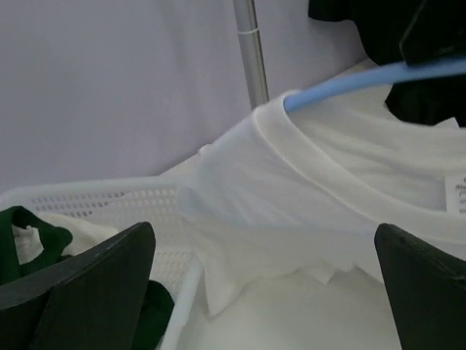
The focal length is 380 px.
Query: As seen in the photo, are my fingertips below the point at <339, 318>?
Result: No.
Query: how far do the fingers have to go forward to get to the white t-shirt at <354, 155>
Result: Approximately 69 millimetres.
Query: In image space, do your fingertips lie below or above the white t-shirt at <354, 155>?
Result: Below.
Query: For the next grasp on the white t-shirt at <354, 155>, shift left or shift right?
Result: Right.
